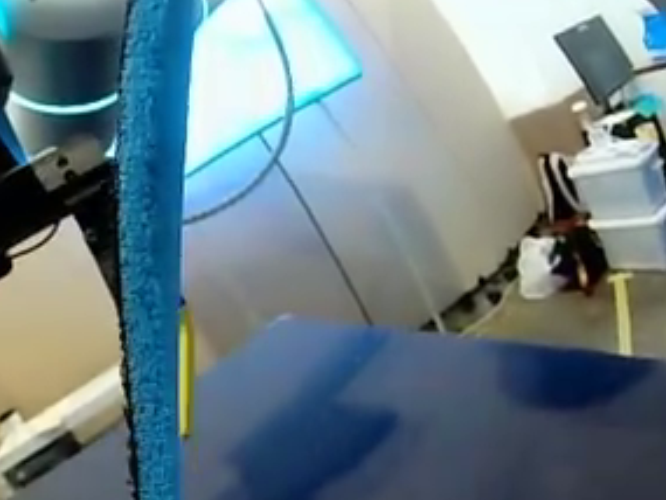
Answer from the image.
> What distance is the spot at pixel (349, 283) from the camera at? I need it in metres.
Approx. 2.202 m.
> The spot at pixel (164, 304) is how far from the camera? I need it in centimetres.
Approx. 5.5 cm.
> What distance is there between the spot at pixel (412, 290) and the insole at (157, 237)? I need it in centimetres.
Approx. 233.2 cm.
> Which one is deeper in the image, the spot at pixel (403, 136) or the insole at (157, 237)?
The spot at pixel (403, 136).
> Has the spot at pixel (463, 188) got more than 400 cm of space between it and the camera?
No.
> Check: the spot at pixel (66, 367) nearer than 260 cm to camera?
Yes.
